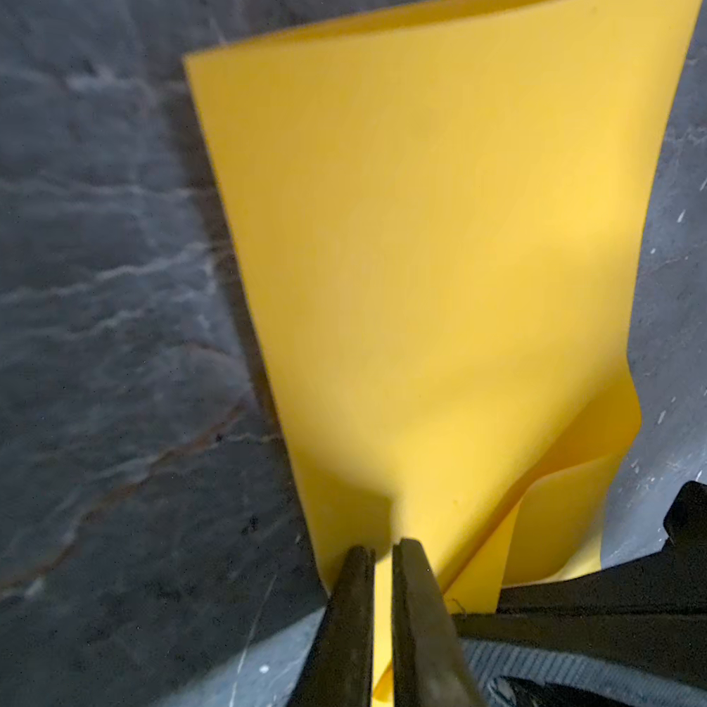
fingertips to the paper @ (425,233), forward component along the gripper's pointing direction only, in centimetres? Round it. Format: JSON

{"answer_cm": 1}

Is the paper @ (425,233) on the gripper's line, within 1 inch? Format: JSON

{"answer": false}

